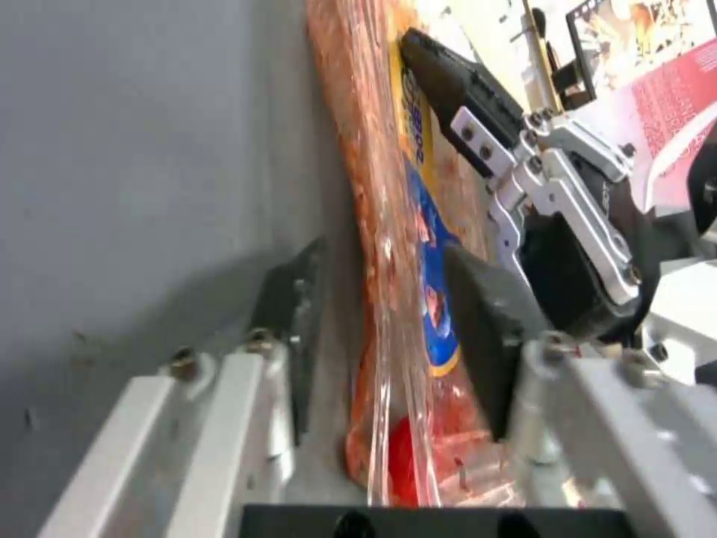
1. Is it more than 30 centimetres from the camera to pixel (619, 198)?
Nope.
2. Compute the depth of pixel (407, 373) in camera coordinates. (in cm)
12.5 centimetres.
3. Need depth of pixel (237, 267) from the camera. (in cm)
11.7 centimetres.
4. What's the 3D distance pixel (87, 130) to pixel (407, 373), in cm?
10.7 centimetres.
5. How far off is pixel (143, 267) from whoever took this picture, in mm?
95 millimetres.
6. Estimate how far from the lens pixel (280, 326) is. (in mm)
88 millimetres.
